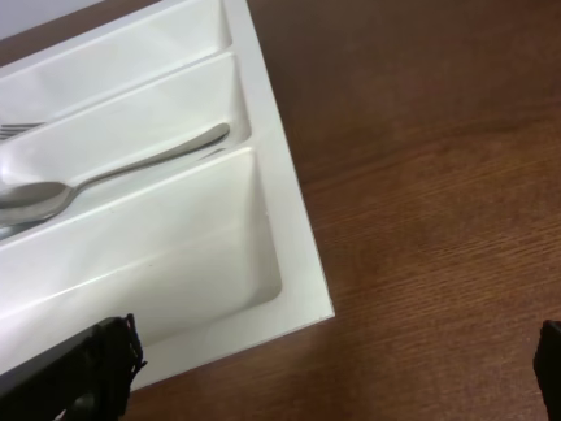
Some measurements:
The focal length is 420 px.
lateral offset of the spoon located at column 30, row 202 from the gripper fingers in inches? Tell me briefly.
8.8 inches left.
Tell me the along-axis distance from the gripper's tips to the spoon located at column 30, row 202. Answer in inches. Tell me briefly.
Roughly 7.9 inches.
